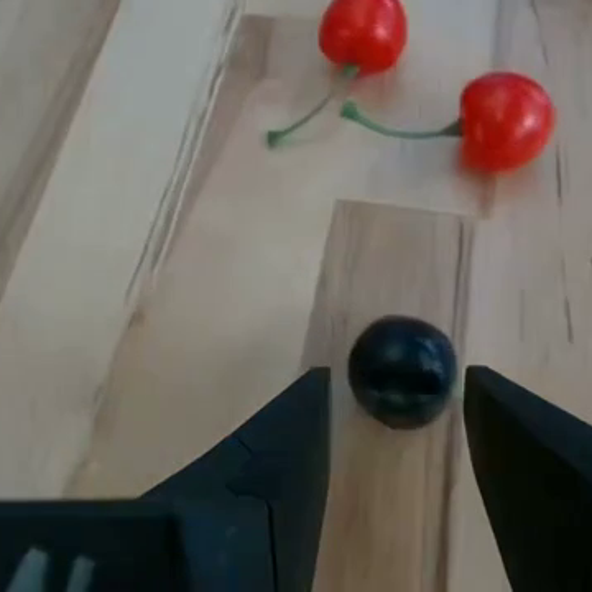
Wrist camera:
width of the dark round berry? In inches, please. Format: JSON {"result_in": 0.9}
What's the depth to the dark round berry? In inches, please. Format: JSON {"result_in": 4.6}
